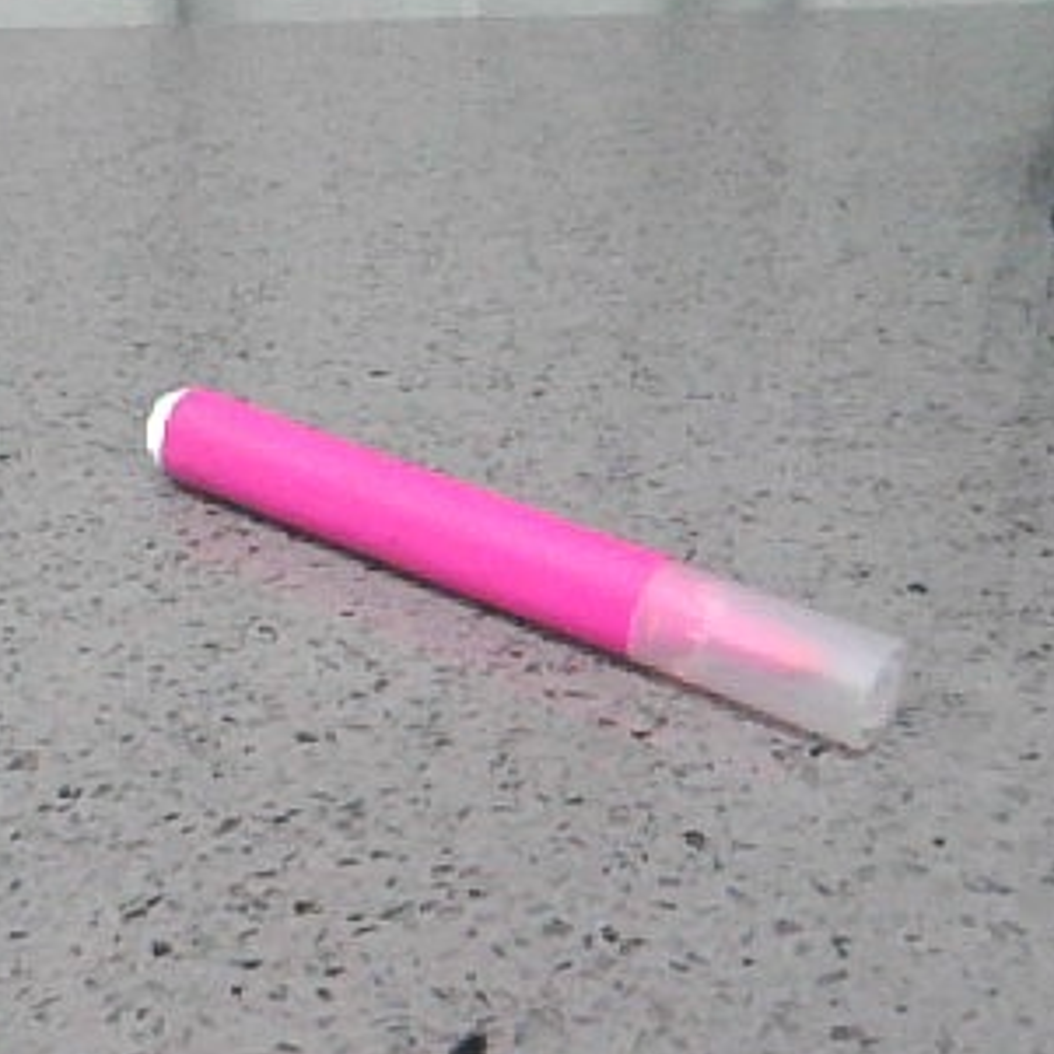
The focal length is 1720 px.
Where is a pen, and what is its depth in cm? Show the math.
Location: (702, 628)
Opposite edges: (503, 610), (541, 509)
Span in pixels = √((541 - 503)² + (610 - 509)²) = 108 px
Physical span ≈ 1.6 cm
Distance = focal length · physical span / span in pixels = 1720 · 1.6 / 108 = 25.5 cm
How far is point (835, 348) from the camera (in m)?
0.34
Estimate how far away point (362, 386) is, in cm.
32.7
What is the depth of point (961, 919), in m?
0.20
